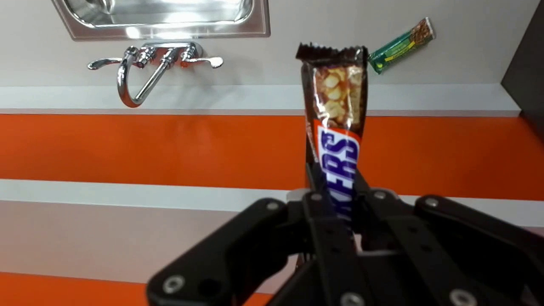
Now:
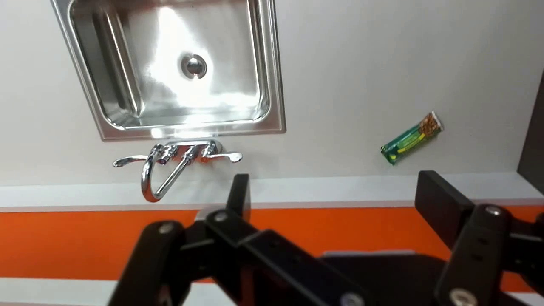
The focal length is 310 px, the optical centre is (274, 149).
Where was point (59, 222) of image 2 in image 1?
[42, 125]
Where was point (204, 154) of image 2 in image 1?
[183, 58]
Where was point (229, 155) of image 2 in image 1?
[210, 60]
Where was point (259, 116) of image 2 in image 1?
[241, 17]
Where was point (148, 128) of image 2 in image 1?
[122, 27]
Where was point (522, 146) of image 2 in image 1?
[511, 57]
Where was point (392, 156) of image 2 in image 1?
[379, 65]
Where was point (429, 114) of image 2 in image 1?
[422, 20]
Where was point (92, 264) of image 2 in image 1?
[80, 165]
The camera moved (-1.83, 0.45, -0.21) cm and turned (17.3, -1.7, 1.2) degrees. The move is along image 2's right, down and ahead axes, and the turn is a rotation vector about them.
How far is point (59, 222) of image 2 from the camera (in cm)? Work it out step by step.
Match in image 1: (42, 125)
Lens distortion: small
With the camera's turn undone = (42, 125) rotated by (-17.3, 1.7, -1.2) degrees = (51, 224)
Shift in x = 51 - 59 = -8 px, too small to triangulate
Estimated depth ≈ 76.6 cm
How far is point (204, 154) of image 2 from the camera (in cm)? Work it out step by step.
Match in image 1: (183, 58)
Lens distortion: small
With the camera's turn undone = (183, 58) rotated by (-17.3, 1.7, -1.2) degrees = (195, 156)
Shift in x = 195 - 204 = -9 px, too small to triangulate
Estimated depth ≈ 74.6 cm
